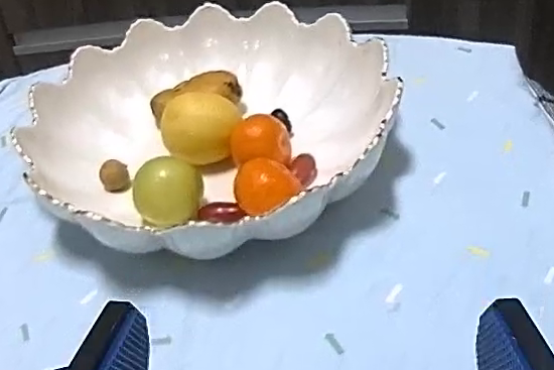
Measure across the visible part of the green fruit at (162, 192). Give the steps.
True size ≈ 4.6 cm
Endpoints: (132, 192), (202, 192)
Size in pixels = 202 - 132 = 70 px
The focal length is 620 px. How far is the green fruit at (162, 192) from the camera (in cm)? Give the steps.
Depth = focal length * true size / size in pixels = 620 * 4.6 / 70 = 40.7 cm
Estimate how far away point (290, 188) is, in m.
0.388
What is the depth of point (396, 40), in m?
0.608
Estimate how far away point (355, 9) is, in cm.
81.1
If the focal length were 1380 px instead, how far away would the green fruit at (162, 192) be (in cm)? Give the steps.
Depth = focal length * true size / size in pixels = 1380 * 4.6 / 70 = 90.7 cm
